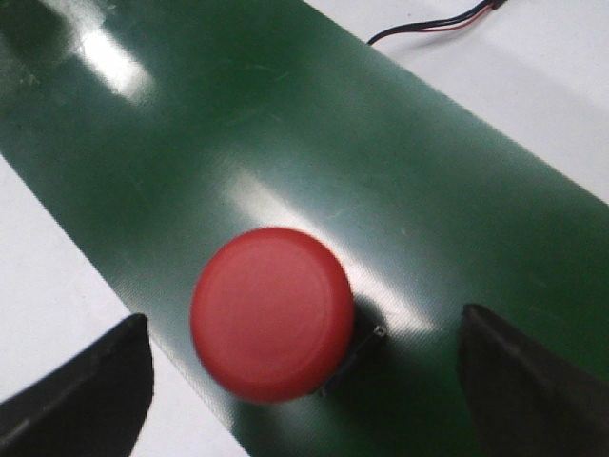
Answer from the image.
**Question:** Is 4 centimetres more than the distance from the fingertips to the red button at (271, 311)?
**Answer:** Yep.

